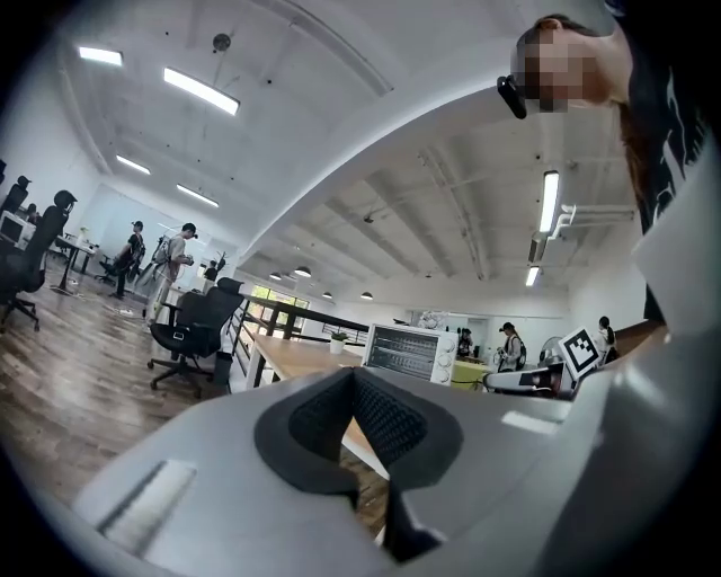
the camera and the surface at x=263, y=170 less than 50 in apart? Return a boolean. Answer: False
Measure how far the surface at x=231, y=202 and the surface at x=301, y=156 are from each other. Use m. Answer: approx 3.249 m
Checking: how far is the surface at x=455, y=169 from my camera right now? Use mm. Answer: 2120 mm, roughly.
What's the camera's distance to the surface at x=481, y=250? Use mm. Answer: Depth: 3824 mm.
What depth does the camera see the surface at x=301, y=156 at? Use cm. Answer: Looks like 267.8 cm.
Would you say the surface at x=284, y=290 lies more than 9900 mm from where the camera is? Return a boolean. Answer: False
